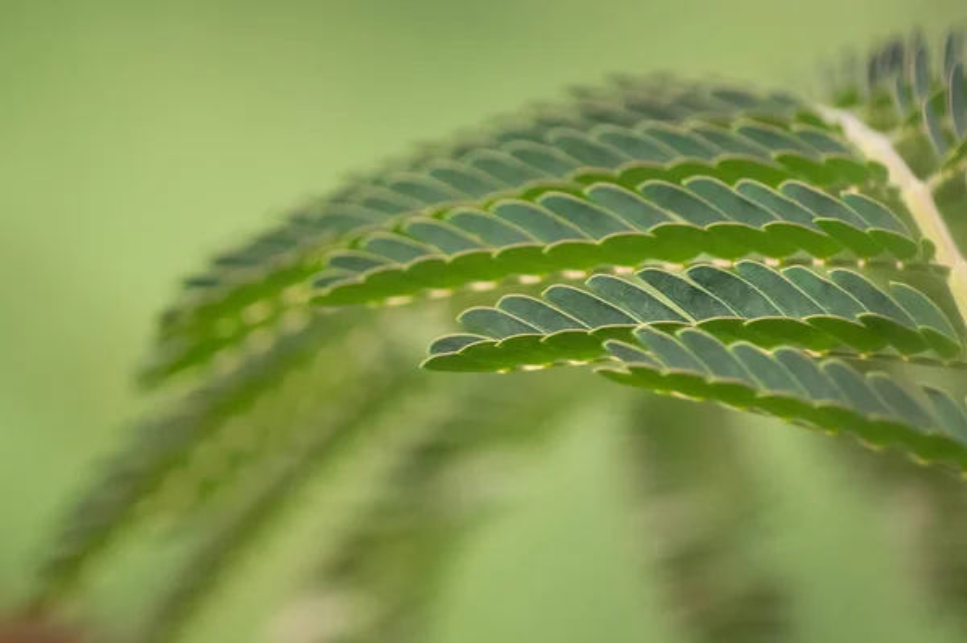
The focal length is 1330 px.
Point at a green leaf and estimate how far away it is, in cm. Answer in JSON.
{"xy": [719, 315], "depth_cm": 8.7}
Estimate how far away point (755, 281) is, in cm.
8.8
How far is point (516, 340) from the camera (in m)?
0.087
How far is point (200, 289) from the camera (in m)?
0.120
